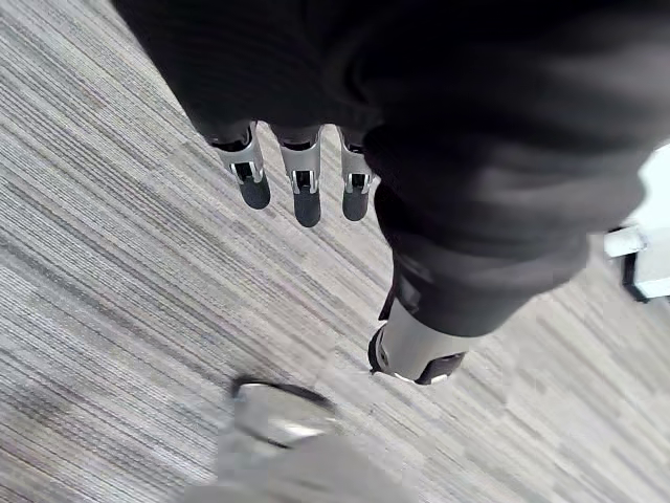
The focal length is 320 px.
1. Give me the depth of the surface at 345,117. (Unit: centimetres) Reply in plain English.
Roughly 8.1 centimetres from the viewpoint.
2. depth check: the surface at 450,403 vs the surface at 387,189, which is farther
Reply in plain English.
Farther: the surface at 450,403
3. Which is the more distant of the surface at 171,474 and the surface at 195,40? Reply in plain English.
It would be the surface at 171,474.
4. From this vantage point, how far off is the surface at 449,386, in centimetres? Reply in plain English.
The camera is 69.5 centimetres from the surface at 449,386.
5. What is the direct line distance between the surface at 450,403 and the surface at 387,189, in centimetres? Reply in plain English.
I get 72.7 centimetres.
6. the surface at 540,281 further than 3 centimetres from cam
Yes.
